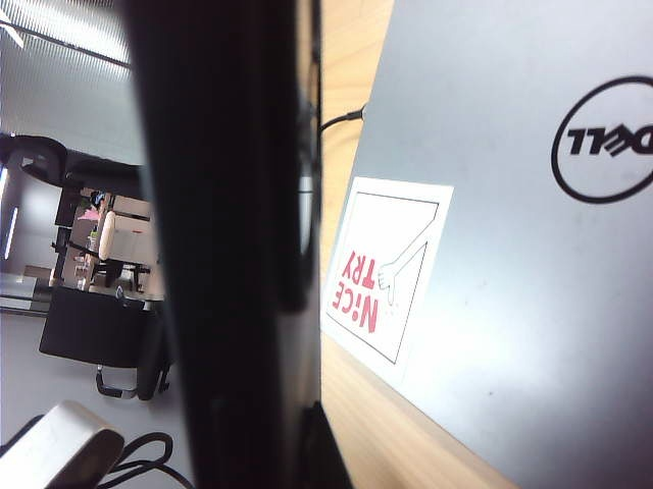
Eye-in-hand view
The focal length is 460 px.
Where along the depth axis is the spot at pixel (151, 307), counting from the camera? Roughly is fine. Reply in plain English. Close to 2.6 m.
Where along the depth axis is the spot at pixel (54, 248), counting from the camera? Roughly is fine. Reply in plain English. Close to 4.4 m.
Where along the depth axis is the spot at pixel (85, 122), counting from the camera? Roughly is fine. Reply in plain English. Close to 3.8 m.
Where along the depth axis is the spot at pixel (77, 328), counting from the camera? Roughly is fine. Reply in plain English. Close to 2.4 m.
The spot at pixel (637, 180) vs the spot at pixel (374, 274): is the first one nearer the camera? True or false? True.
